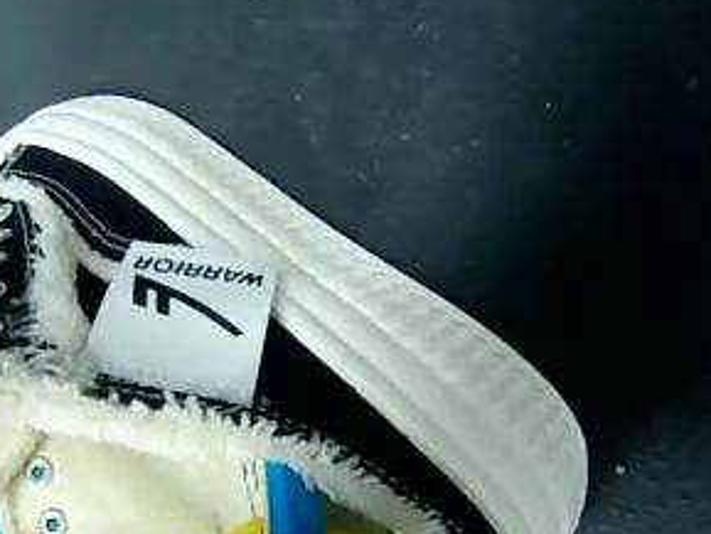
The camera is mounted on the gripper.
The shoe near (298, 355) lies at roughly 10.0 cm from the camera.
Judging by eye, the spot at pixel (485, 60) is 9.3 cm from the camera.
The depth of the spot at pixel (429, 55) is 10.0 cm.
